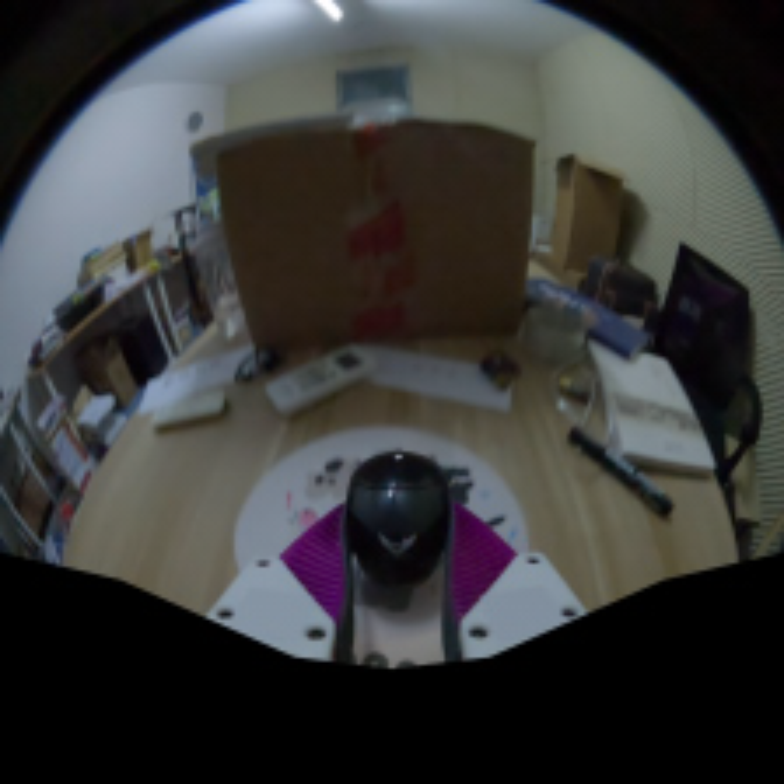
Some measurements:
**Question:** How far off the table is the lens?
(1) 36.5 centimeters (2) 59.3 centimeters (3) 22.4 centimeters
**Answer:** 3

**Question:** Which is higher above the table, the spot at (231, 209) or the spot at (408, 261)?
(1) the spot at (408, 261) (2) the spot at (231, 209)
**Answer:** 2

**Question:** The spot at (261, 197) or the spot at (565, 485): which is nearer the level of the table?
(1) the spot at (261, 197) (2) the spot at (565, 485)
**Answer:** 2

